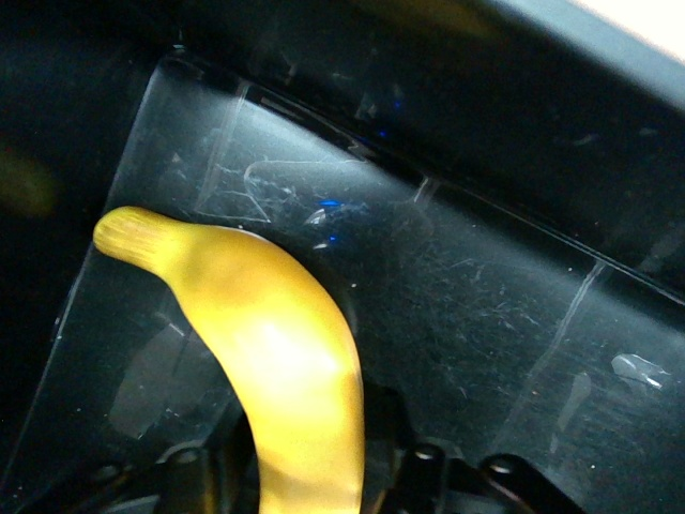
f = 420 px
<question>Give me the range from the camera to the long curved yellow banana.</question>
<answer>It's 115 millimetres away.</answer>
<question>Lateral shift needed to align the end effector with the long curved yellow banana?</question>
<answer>Something like 10 millimetres left.</answer>
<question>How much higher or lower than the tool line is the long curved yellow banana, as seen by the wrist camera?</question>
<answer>I'd say 49 millimetres up.</answer>
